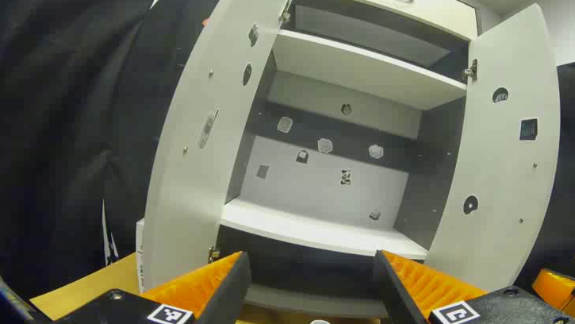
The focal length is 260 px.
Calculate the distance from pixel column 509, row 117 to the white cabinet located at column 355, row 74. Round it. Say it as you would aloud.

Forty centimetres

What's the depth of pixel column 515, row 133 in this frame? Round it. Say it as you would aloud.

Thirty centimetres

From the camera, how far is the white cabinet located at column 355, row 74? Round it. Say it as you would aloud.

Sixty centimetres

